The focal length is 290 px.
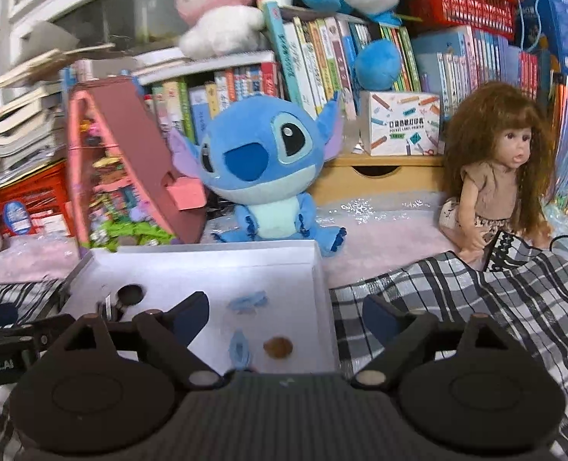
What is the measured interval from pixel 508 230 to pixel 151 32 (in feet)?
2.729

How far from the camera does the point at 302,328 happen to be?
24.3cm

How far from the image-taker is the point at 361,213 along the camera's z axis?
40.0cm

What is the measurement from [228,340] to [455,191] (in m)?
0.365

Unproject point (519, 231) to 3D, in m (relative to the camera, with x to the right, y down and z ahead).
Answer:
(0.338, 0.003, 0.308)

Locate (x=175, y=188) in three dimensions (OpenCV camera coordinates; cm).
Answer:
(-13.4, -5.1, 33.2)

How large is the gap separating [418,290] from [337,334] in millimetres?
90

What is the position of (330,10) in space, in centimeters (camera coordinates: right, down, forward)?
(6.9, -33.4, 33.4)

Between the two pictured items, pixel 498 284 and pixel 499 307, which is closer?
pixel 499 307

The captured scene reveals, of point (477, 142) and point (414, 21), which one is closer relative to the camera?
point (477, 142)

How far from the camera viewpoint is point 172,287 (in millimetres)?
293

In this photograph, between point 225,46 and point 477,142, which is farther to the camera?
point 225,46

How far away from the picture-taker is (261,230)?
332 millimetres

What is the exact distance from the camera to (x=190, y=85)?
1.244ft

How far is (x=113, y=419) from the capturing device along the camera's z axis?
38mm

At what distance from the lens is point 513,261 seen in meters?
0.279

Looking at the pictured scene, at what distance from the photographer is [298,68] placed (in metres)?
0.387

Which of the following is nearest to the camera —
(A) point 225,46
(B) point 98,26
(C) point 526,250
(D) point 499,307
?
(D) point 499,307

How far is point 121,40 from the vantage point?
0.515 m

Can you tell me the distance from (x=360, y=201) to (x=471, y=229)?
0.166m

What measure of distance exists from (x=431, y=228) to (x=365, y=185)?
11.6 cm

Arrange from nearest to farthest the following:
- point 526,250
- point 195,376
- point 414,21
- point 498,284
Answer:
1. point 195,376
2. point 498,284
3. point 526,250
4. point 414,21

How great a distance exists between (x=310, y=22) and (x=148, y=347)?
0.456 metres
